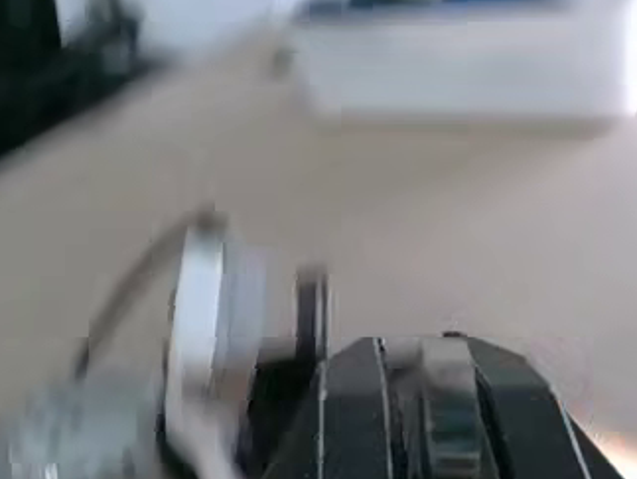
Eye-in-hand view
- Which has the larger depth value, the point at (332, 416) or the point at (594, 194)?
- the point at (594, 194)
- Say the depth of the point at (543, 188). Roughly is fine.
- 47 centimetres
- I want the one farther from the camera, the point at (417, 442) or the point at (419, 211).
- the point at (419, 211)
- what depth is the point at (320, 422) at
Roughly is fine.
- 7 centimetres
